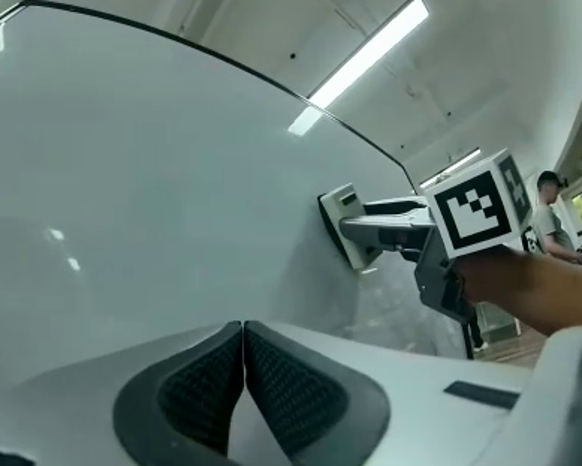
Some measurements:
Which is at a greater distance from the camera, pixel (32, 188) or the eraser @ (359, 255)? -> eraser @ (359, 255)
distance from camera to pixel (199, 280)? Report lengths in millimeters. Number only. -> 183
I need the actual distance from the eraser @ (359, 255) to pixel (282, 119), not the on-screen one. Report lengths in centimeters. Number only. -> 28.3
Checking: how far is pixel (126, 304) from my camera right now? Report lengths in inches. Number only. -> 5.3
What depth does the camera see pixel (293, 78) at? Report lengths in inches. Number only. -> 94.1
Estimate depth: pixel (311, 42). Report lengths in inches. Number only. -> 79.0
